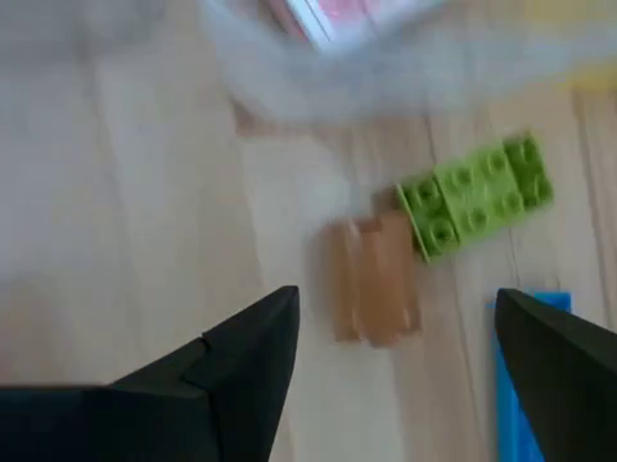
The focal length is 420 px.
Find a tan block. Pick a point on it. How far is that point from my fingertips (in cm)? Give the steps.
Where the fingertips would meet: pixel (401, 304), depth ≈ 10.9 cm
Tan block: pixel (373, 279), depth ≈ 14.2 cm
Ahead = object depth − fingertip depth = 14.2 − 10.9 = 3.3 cm
Right of the fingertips ≈ -0.6 cm
Down from the fingertips ≈ -0.3 cm
Distance = √(ahead² + right² + down²) = √(3.3² + (-0.6)² + (-0.3)²) = 3.4 cm
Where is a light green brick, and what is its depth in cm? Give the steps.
Pixel: (476, 194)
Edge pixels: (461, 159), (493, 233)
Span in the image = √((493 − 461)² + (233 − 159)²) = 81 px
True span ≈ 3.2 cm
Distance = focal length × true span ÷ span in the image = 420 × 3.2 ÷ 81 = 16.6 cm
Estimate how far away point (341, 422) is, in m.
0.165
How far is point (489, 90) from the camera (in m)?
0.187
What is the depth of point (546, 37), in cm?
19.6
